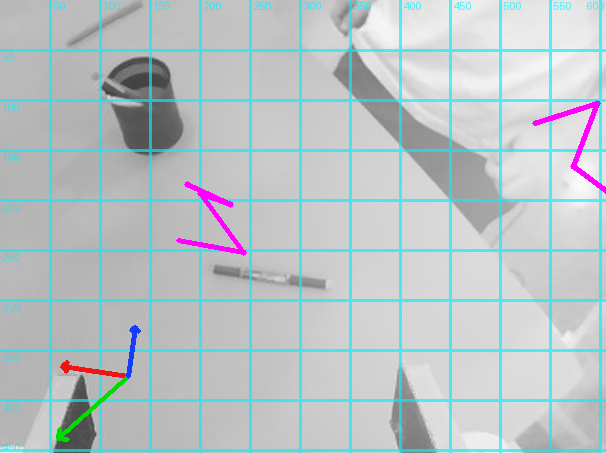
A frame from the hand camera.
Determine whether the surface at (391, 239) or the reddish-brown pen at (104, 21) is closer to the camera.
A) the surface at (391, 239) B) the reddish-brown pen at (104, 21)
A)
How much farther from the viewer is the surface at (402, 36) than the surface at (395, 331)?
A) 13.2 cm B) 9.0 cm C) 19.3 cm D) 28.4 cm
C)
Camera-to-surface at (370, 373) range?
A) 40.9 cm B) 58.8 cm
B)
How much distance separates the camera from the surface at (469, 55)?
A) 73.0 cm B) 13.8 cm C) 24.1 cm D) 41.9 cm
A)
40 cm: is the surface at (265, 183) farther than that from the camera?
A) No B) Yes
B)
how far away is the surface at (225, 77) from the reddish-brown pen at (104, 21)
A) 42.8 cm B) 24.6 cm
B)
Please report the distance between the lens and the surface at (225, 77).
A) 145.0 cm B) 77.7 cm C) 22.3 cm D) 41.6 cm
B)
